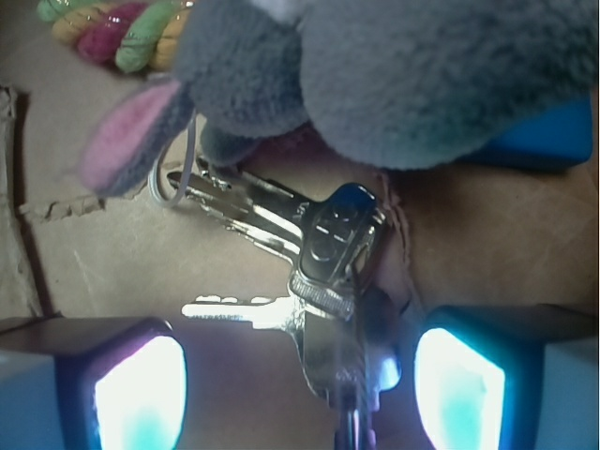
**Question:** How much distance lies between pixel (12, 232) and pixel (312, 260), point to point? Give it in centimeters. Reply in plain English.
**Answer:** A string stretched from pixel (12, 232) to pixel (312, 260) would measure 8.9 centimeters.

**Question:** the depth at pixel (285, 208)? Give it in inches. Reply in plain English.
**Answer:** In this image, the depth of pixel (285, 208) is roughly 3.3 inches.

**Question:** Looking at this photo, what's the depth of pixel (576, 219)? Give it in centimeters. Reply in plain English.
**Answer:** The camera is separated from pixel (576, 219) by 7.9 centimeters.

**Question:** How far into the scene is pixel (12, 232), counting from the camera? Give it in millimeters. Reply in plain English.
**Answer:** Seen from the camera, pixel (12, 232) lies at a depth of 86 millimeters.

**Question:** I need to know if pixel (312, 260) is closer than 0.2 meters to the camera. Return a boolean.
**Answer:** true

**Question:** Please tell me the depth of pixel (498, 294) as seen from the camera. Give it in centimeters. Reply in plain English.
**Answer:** From the viewpoint of this photo, pixel (498, 294) is 8.0 centimeters away.

